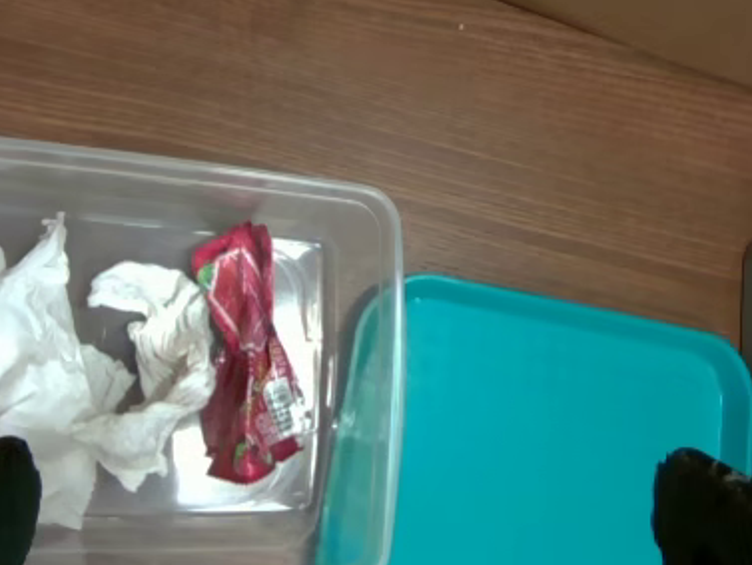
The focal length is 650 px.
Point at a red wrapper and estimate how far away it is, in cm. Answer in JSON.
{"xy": [252, 416], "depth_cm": 34.3}
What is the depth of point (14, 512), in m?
0.09
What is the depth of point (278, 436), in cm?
35.4
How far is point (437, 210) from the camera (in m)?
0.44
